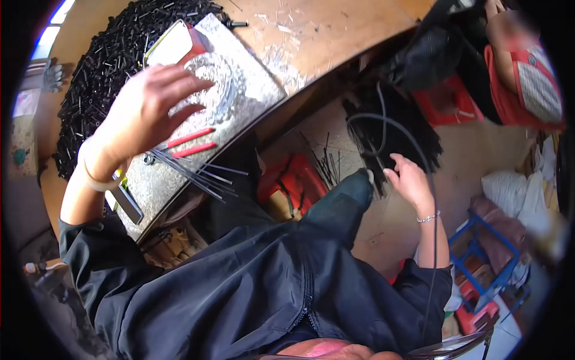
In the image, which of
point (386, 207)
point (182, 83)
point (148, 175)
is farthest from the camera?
point (386, 207)

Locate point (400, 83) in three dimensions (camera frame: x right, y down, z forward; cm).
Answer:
(22.2, -18.4, 28.9)

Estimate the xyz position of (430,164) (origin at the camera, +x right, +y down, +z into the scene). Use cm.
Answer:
(96.4, -7.2, 99.9)

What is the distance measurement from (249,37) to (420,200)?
0.456m

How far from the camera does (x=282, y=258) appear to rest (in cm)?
24.0

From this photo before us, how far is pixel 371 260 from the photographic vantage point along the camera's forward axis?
4.105ft

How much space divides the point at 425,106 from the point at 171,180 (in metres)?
1.193

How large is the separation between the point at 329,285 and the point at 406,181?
0.834ft

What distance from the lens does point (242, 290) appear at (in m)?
0.174

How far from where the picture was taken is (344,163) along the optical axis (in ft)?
3.497

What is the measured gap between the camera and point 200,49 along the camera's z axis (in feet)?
0.797

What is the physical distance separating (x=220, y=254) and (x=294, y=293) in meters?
0.115

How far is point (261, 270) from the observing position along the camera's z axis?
20.7 centimetres

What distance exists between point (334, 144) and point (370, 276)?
87.2 centimetres

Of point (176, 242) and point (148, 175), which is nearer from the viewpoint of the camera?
point (148, 175)

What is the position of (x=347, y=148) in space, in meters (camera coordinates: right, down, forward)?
(0.329, -0.155, 1.034)

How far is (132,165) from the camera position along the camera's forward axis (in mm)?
348

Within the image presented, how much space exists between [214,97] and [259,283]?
0.286m

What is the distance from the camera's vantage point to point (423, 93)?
0.732m

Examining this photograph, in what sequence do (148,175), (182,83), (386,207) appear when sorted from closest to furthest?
(182,83)
(148,175)
(386,207)

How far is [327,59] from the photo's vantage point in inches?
10.44

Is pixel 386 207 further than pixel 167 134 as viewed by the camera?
Yes

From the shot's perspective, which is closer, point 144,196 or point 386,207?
point 144,196
